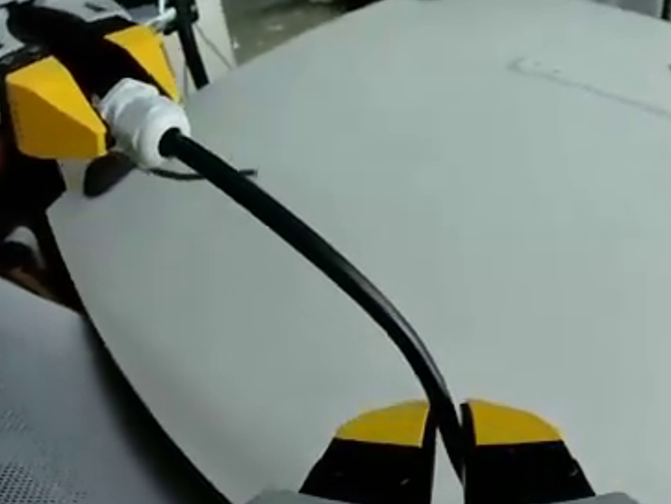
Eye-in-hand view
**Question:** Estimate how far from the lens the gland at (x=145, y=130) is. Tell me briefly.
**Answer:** The gland at (x=145, y=130) sits 9.6 centimetres from the camera.

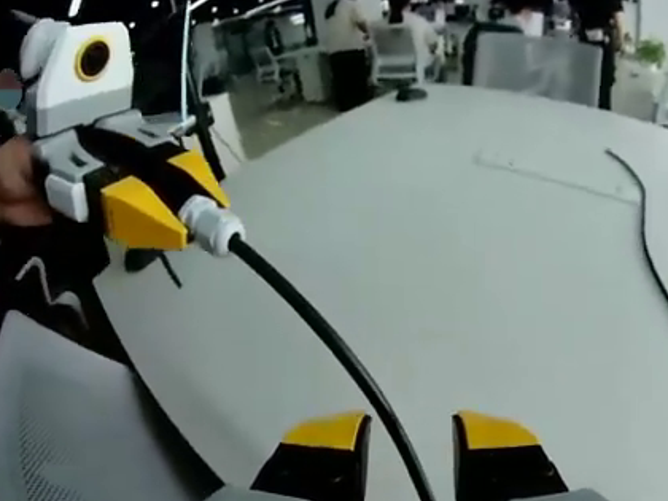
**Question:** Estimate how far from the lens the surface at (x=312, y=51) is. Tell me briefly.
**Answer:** The surface at (x=312, y=51) sits 345.5 centimetres from the camera.

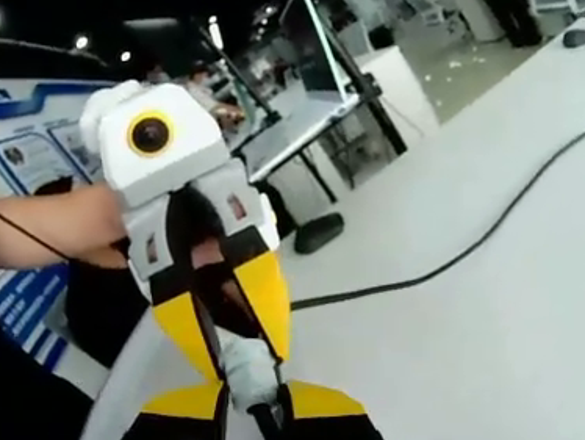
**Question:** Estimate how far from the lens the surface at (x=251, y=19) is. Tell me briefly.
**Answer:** The surface at (x=251, y=19) sits 445.3 centimetres from the camera.

